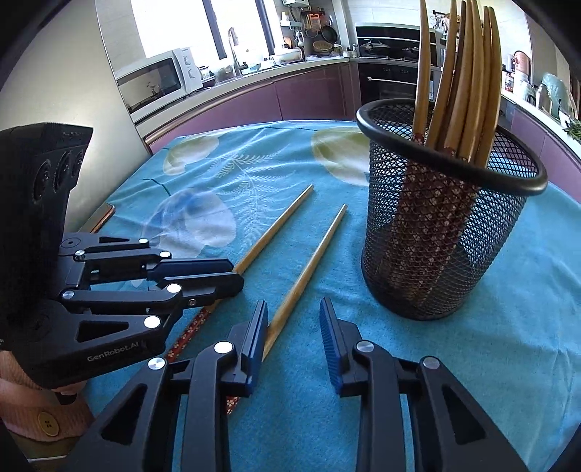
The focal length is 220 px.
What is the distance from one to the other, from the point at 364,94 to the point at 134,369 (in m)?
2.40

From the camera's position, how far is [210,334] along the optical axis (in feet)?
0.41

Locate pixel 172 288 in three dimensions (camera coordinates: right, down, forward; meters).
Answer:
(-0.060, 0.019, 0.100)

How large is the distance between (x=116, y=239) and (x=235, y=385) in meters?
0.13

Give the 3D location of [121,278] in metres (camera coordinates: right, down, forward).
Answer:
(-0.104, 0.016, 0.107)

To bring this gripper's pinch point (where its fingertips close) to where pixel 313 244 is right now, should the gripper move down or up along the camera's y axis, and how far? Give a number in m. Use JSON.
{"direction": "up", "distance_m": 0.041}

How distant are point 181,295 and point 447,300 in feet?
0.45

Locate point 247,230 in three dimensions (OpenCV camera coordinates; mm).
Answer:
(-36, -17, 180)

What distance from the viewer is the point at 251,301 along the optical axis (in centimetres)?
13.6

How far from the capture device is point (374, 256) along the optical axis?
11.0cm

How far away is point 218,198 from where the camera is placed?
0.22 meters

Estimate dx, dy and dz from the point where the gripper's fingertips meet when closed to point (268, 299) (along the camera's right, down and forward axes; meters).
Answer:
(-0.015, -0.007, 0.005)

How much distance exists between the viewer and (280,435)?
8.2 centimetres

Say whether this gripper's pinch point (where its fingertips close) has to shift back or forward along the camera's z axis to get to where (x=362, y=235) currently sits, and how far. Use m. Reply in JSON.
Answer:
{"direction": "forward", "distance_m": 0.024}

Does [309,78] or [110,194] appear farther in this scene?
[309,78]

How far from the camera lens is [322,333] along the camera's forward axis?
10.7 cm

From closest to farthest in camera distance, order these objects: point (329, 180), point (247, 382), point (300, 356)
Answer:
point (247, 382), point (300, 356), point (329, 180)

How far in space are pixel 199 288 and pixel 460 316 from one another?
0.500 feet

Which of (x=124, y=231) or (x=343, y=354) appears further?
(x=124, y=231)

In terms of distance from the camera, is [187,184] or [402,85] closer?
[187,184]

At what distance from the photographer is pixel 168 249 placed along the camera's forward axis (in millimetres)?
184

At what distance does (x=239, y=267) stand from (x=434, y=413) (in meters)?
0.14

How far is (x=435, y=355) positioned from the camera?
0.09 meters

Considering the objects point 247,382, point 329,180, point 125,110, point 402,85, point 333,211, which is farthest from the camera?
point 402,85

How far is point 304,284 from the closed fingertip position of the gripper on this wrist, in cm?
1.9

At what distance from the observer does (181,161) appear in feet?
1.07

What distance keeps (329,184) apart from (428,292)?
13.9 cm
